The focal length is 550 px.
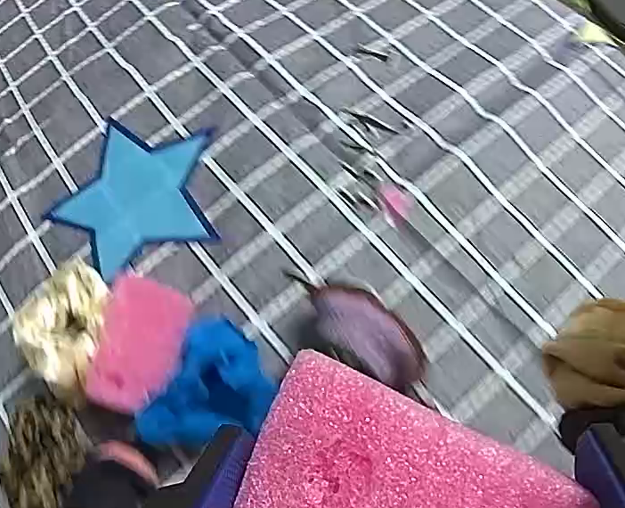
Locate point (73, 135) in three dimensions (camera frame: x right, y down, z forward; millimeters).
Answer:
(-182, -89, 376)

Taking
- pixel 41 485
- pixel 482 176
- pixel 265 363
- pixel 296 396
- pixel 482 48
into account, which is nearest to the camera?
pixel 296 396

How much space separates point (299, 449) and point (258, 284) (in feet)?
0.753

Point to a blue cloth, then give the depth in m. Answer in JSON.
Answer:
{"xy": [206, 381], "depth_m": 0.263}

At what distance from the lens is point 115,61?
15.81 inches

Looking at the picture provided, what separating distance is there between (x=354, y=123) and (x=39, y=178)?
23.2cm

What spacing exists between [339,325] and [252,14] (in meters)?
0.276

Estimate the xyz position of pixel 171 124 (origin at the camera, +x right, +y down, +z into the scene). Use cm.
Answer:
(-10.3, -9.2, 37.5)

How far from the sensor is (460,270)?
1.052 feet

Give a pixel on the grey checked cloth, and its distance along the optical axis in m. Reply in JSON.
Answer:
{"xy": [340, 43], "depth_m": 0.394}

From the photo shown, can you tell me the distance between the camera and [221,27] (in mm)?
407

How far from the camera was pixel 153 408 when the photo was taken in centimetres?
26.1

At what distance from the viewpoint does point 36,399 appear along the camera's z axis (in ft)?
0.893

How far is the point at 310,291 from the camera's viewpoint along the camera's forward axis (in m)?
0.321

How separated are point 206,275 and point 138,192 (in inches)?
3.18

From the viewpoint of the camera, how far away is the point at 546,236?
1.073ft

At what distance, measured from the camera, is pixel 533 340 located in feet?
0.989

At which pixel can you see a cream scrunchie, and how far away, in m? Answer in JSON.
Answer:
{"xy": [60, 315], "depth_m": 0.277}

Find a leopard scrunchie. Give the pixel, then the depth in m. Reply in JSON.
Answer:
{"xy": [33, 471], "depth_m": 0.243}

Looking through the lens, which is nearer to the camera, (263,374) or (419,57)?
(263,374)

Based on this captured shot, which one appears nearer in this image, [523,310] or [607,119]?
[523,310]
